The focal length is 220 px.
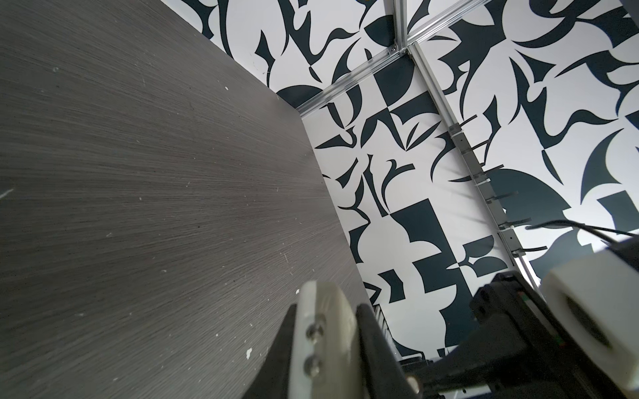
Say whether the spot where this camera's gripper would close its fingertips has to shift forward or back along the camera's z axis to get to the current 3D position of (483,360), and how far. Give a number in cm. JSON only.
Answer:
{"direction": "forward", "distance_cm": 3.1}

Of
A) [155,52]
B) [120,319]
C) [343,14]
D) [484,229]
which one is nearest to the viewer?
[120,319]

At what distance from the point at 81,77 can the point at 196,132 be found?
120 mm

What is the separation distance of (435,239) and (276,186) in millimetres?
541

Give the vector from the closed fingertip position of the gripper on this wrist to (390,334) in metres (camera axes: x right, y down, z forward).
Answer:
(0.216, 0.407, 0.665)

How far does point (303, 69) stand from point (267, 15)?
20.6cm

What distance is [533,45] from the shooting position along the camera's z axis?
65.2 centimetres

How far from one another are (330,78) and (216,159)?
0.589 m

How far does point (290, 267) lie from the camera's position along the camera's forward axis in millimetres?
402

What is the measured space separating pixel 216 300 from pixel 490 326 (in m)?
0.253

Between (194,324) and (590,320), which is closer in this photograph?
(590,320)

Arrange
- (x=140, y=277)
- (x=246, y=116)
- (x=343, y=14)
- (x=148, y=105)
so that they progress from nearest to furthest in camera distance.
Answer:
(x=140, y=277) < (x=148, y=105) < (x=246, y=116) < (x=343, y=14)

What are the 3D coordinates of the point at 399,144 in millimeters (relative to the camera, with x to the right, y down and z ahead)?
(247, -150, 767)

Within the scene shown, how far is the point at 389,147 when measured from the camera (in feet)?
2.549

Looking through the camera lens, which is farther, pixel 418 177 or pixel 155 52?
pixel 418 177

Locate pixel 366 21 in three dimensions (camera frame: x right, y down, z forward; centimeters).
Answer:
(10.9, -44.6, 62.9)

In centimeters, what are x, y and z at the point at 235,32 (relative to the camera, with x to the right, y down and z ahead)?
(-20.8, -33.3, 50.3)

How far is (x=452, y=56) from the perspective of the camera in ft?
2.370

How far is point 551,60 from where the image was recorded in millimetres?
636

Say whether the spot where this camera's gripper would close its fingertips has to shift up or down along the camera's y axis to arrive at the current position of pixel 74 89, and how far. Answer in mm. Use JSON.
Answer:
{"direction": "up", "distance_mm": 137}

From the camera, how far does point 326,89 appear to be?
0.833 metres

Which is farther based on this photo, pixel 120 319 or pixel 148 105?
pixel 148 105

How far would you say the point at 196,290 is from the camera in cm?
23.4

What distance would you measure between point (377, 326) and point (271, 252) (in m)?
0.319

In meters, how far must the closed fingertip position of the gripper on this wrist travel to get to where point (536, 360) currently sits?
0.122

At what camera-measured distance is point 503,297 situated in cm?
14.4

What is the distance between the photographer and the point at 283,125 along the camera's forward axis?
640mm
